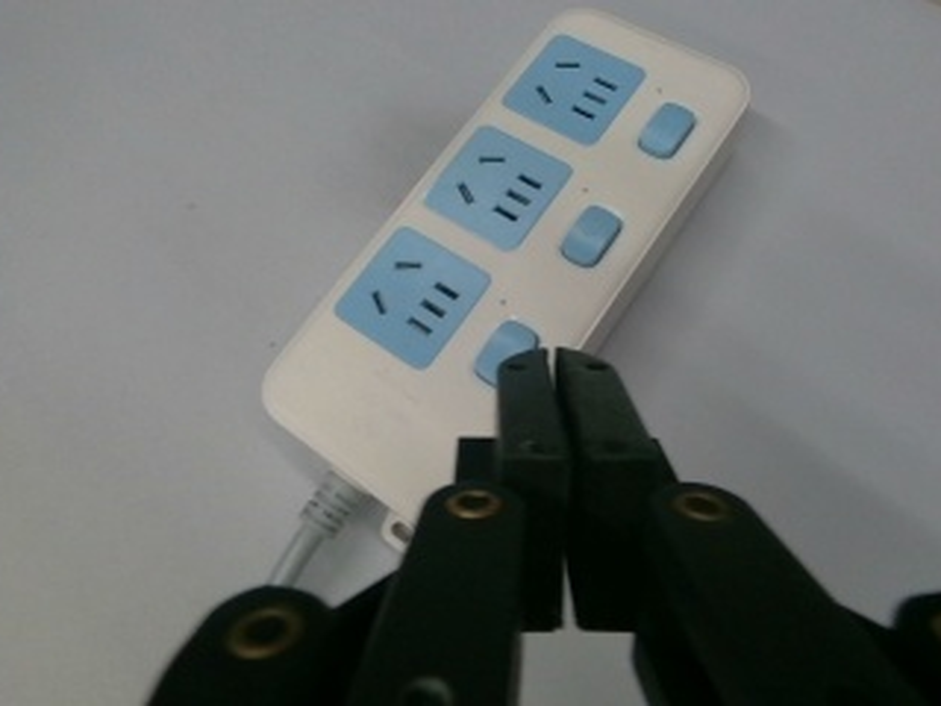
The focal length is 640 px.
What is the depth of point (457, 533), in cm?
6.5
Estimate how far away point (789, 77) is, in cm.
22.4
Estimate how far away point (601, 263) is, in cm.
17.8
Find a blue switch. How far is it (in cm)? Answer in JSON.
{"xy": [668, 127], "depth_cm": 18.8}
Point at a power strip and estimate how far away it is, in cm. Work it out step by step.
Position in the image: (501, 272)
Opposite edges: (337, 470), (683, 50)
Size in the image = sqrt((683 - 337)^2 + (470 - 50)^2) = 544 px
True size ≈ 16.3 cm
Depth = focal length * true size / size in the image = 640 * 16.3 / 544 = 19.2 cm
